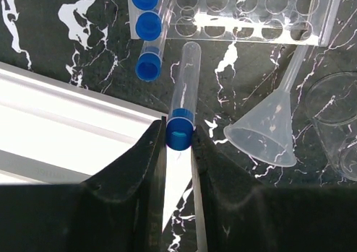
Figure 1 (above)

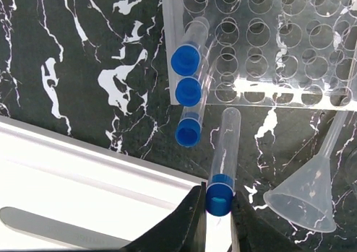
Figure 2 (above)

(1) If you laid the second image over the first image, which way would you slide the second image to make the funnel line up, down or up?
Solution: up
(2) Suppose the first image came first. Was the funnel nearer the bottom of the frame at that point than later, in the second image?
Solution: no
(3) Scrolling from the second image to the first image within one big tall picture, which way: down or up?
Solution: down
